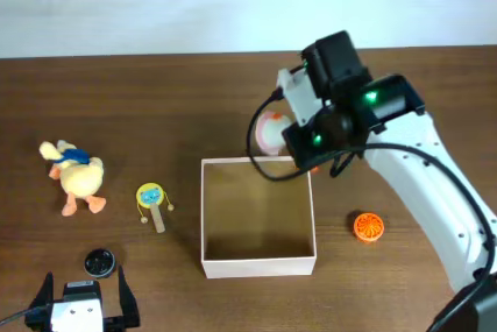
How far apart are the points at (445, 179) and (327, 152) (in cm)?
23.1
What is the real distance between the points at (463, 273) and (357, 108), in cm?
19.3
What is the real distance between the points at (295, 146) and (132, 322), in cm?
33.6
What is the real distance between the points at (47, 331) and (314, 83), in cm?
46.1
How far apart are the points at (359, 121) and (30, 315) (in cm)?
48.3
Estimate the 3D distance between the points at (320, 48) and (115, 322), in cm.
43.1
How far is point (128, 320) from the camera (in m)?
0.747
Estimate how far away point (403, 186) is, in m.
0.534
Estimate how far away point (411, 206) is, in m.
0.536
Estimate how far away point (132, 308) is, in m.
0.728
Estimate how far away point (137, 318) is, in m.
0.746
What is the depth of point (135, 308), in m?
0.730
